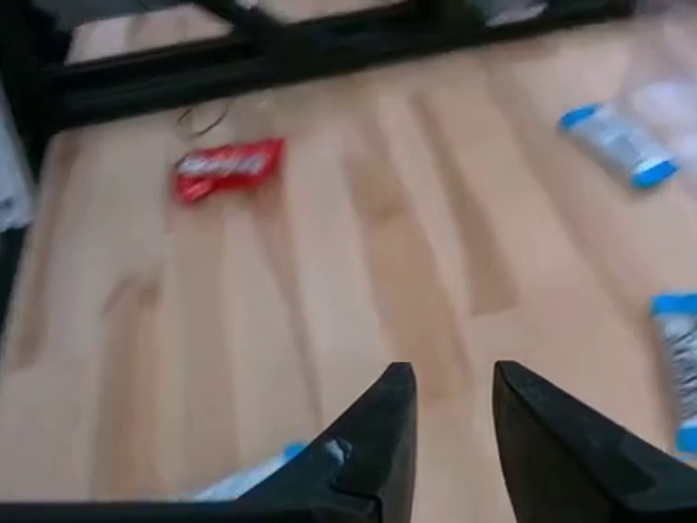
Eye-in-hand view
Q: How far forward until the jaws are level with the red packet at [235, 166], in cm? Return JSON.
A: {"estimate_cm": 31.7}
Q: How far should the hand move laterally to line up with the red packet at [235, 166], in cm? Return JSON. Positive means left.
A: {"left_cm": 14.4}
